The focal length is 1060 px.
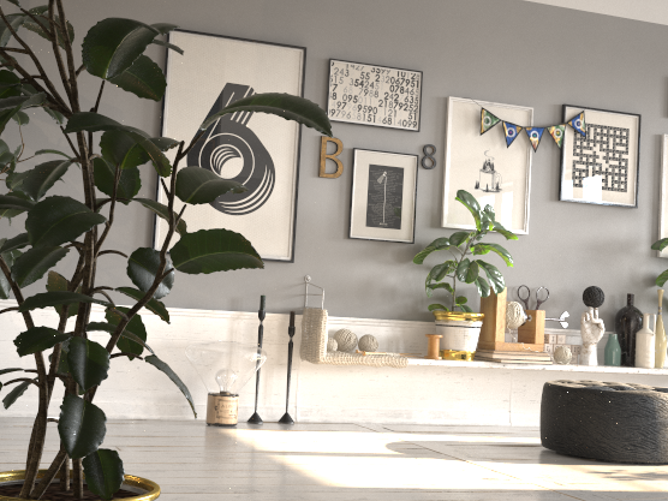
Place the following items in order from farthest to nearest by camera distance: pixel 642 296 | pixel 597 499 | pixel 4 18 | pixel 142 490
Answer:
pixel 642 296 → pixel 597 499 → pixel 142 490 → pixel 4 18

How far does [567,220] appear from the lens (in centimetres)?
668

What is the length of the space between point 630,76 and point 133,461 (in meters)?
4.28

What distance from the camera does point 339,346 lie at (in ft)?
19.6

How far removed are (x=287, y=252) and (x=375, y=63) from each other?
4.11ft

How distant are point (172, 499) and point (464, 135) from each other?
354 cm

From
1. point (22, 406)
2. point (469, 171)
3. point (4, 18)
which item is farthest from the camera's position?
point (469, 171)

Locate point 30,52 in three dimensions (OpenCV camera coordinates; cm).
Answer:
(-58, -38, 200)

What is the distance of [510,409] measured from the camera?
21.3 ft

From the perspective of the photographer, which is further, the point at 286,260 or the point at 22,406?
the point at 286,260

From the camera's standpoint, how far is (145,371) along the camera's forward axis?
18.7 ft

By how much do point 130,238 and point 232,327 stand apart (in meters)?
0.75

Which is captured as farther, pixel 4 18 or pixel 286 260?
pixel 286 260

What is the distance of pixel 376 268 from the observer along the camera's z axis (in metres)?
6.21

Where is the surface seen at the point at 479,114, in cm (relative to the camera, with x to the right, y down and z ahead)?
(89, -83, 645)

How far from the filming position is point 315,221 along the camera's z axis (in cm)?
607

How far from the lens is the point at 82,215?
187 centimetres

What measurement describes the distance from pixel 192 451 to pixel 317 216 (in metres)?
1.90

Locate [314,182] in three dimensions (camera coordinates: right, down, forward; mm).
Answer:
(-114, -393, 6080)

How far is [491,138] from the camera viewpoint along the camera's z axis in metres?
6.48

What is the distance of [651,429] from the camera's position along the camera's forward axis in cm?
501

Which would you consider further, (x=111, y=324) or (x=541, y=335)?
(x=541, y=335)

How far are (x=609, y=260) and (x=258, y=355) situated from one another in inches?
100
